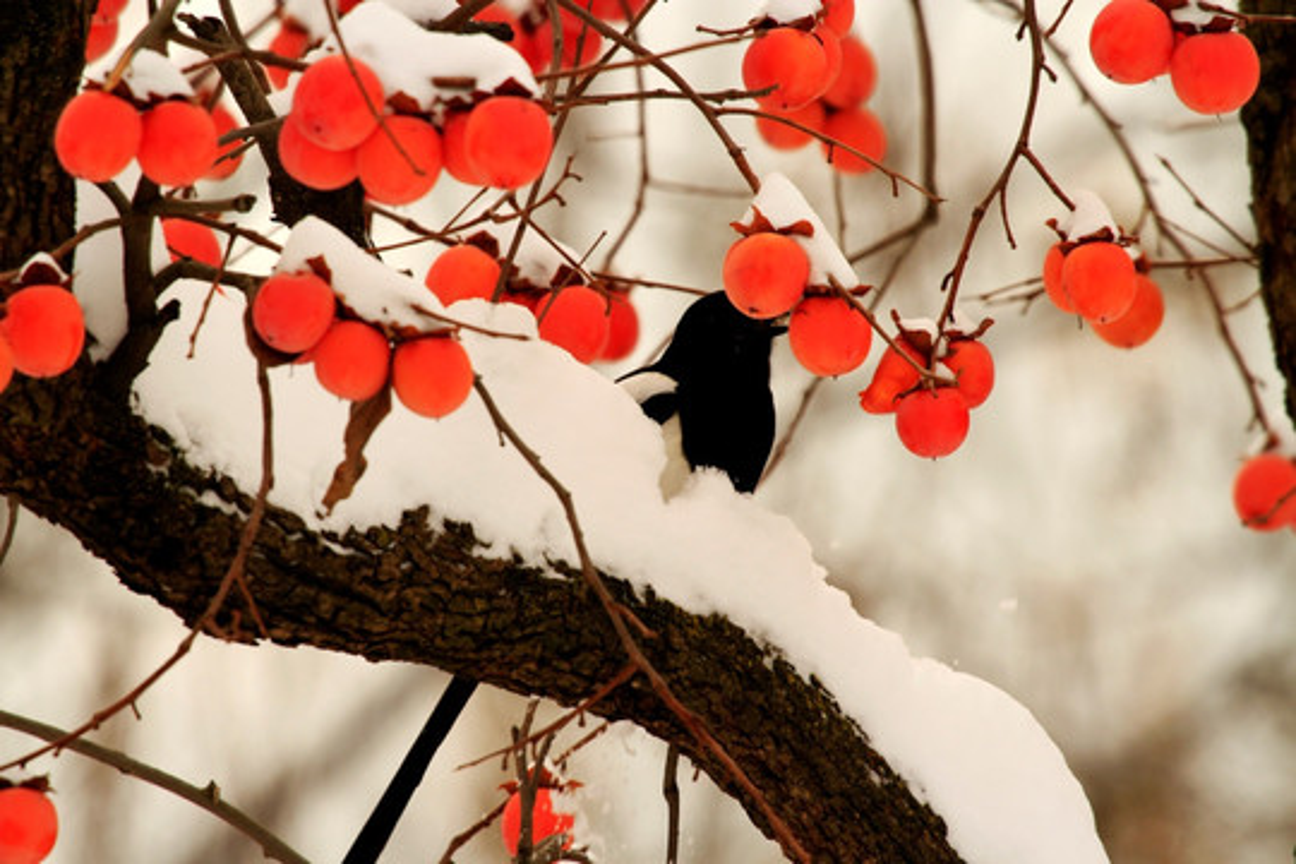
1. I need the length of the persimmon fruit cluster at column 404, row 140. Measure in meters. Leave out the unit.
0.18
2. What distance is the persimmon fruit cluster at column 404, row 140 from the camera at, in meters? Leave out the unit.
1.56
3. Find the distance between the persimmon at column 337, row 102 and the persimmon fruit cluster at column 404, row 140. Measure in meters. Leave out the unit.
0.06
4. Does a 0.1 m opening suffice to grasp the persimmon at column 337, row 102 across its width?
Yes.
5. depth of the persimmon at column 337, row 102
Measure in meters. Leave out the unit.
1.53
